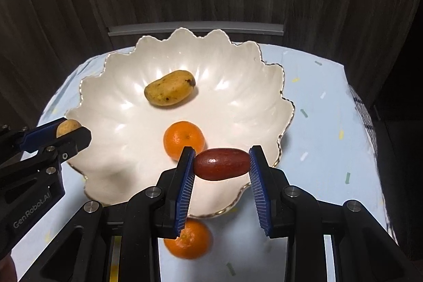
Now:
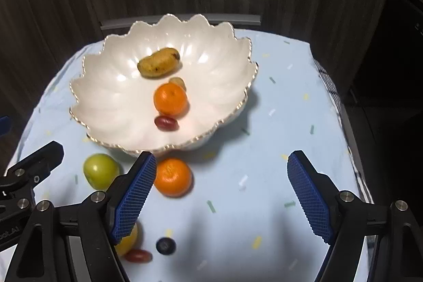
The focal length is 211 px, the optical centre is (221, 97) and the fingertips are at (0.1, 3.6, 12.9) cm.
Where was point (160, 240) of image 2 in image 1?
out of view
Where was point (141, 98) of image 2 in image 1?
[149, 133]
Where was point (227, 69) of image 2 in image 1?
[252, 100]
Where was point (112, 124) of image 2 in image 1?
[114, 166]
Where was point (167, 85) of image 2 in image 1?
[180, 126]
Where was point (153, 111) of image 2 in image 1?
[162, 154]
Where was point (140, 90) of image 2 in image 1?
[148, 122]
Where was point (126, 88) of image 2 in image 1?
[132, 118]
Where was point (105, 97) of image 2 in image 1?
[107, 130]
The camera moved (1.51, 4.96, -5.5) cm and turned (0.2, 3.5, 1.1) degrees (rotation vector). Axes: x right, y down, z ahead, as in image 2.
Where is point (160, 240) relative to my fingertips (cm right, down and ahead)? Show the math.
Same point in image 1: out of view, so can't triangulate
Depth ≈ 17.8 cm
Right of the camera ≈ -6.4 cm
Down from the camera ≈ 15.1 cm
Offset = (right, down, depth) - fingertips = (-6.4, 15.1, 17.8) - (0.1, 3.6, 12.9) = (-6.5, 11.5, 4.9) cm
Between the fingers? no
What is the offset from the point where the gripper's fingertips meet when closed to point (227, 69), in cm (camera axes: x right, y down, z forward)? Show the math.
Same point in image 1: (252, 100)
Lens distortion: small
Corrected for the turn = (252, 100) rotated by (-0.2, -3.5, -1.1) degrees = (239, 100)
Shift in y = 100 - 69 = 31 px
Pixels from centre = 100 - 97 = 3 px
Depth = (focal length * move down - pixels from centre * move ahead) / shift = (211 * 4.96 - 3 * (-5.5)) / 31 = (1046.56 - (-16.5)) / 31 = 1063.06 / 31 = 34.3 cm
Right of the camera = (x - centre x) * depth / focal length = (227 - 221) * 34.3 / 211 = 1.0 cm
Down from the camera = (y - centre y) * depth / focal length = (69 - 97) * 34.3 / 211 = -4.6 cm
Offset = (right, down, depth) - fingertips = (1.0, -4.6, 34.3) - (0.1, 3.6, 12.9) = (0.9, -8.2, 21.4) cm
Between the fingers? no
